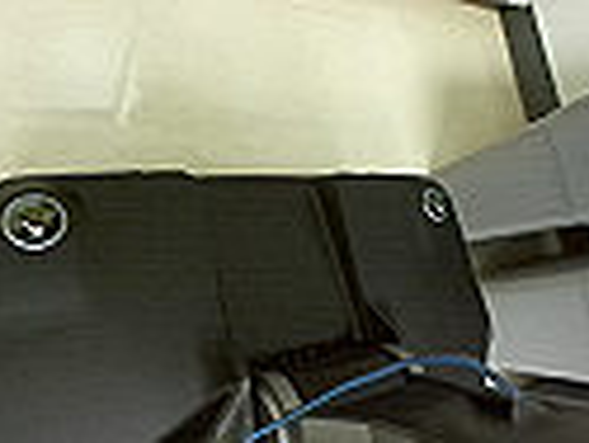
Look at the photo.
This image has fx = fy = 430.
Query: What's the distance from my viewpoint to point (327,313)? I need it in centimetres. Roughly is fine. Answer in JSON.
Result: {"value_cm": 57}
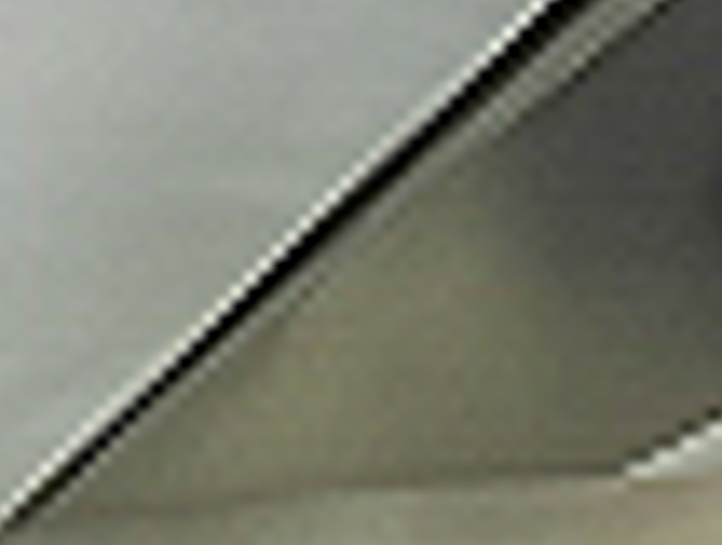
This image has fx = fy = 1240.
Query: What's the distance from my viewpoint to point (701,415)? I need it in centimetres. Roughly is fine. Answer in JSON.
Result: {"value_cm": 110}
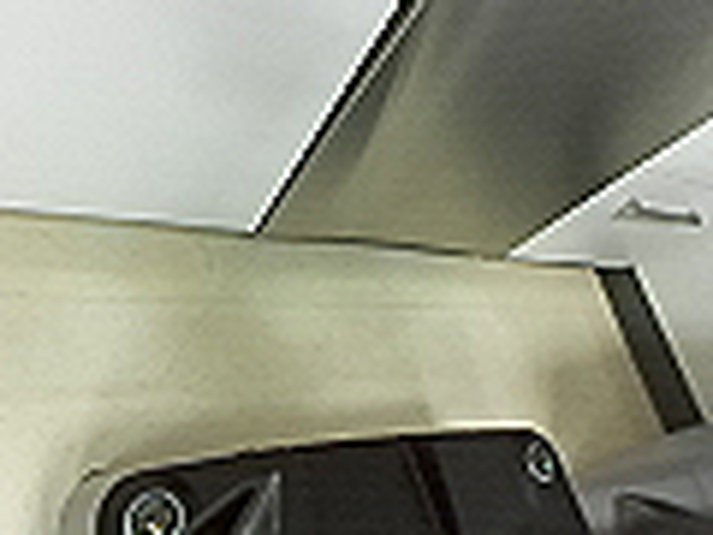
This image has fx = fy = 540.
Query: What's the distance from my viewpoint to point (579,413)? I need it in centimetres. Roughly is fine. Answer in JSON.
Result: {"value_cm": 129}
